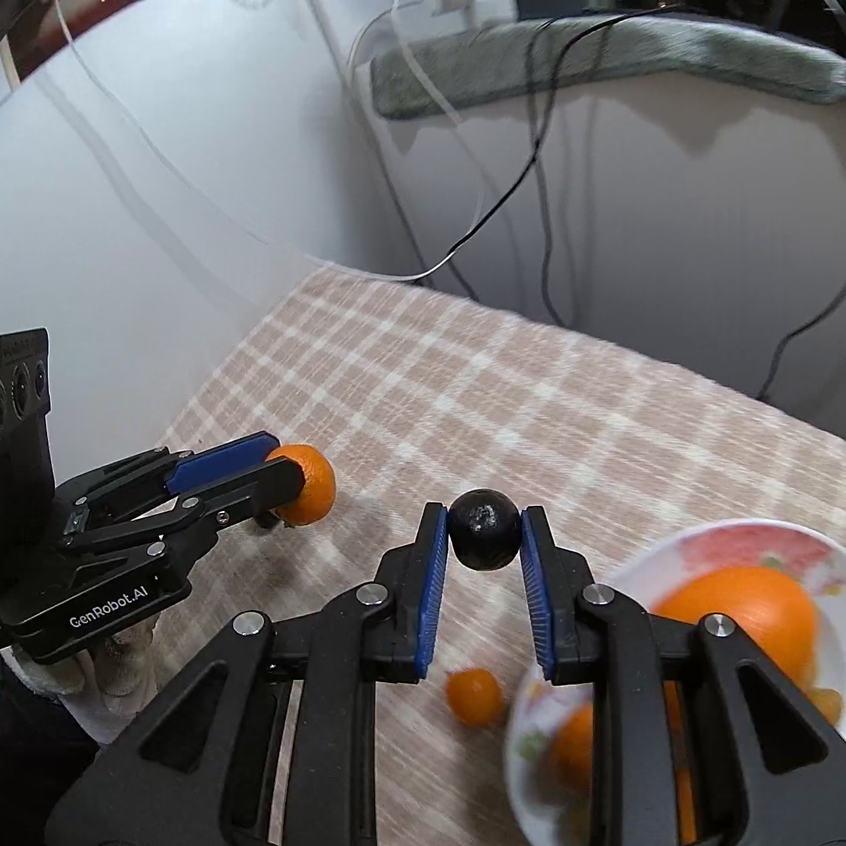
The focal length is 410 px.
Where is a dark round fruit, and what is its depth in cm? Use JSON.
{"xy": [481, 520], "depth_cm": 10.9}
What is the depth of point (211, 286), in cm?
32.2
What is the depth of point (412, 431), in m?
0.25
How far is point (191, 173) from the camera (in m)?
0.25
